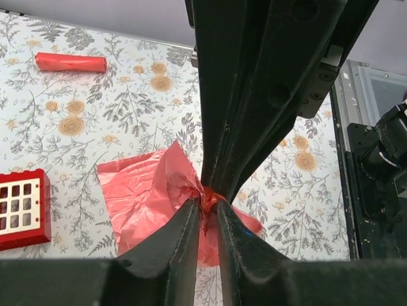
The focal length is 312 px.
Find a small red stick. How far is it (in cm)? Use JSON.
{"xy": [70, 63], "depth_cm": 55.4}
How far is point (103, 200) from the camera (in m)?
0.456
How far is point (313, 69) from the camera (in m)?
0.129
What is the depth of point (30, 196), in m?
0.407
